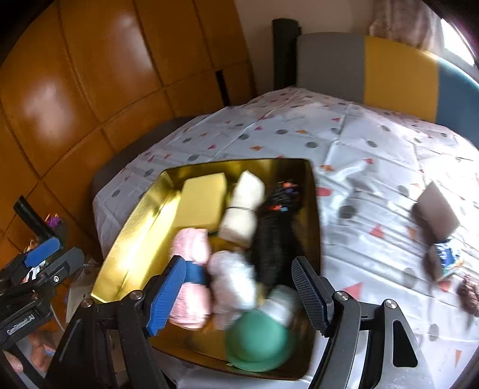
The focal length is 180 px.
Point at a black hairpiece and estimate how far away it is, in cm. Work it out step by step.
Pixel: (275, 236)
Edge pixels: (255, 230), (299, 242)
Size in the image = sqrt((299 - 255)**2 + (242 - 230)**2) = 46 px
Real size ~ 5.0 cm
Distance from the camera = focal length * real size / size in the image = 180 * 5.0 / 46 = 19.6 cm
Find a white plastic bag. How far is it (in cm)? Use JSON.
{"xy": [233, 281], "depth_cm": 16.5}
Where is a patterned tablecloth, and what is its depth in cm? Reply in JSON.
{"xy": [359, 156], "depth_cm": 31.6}
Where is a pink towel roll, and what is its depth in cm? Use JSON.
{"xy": [192, 248], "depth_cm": 20.9}
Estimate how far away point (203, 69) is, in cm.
86.0
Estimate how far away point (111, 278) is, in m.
0.212
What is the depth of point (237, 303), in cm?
15.9
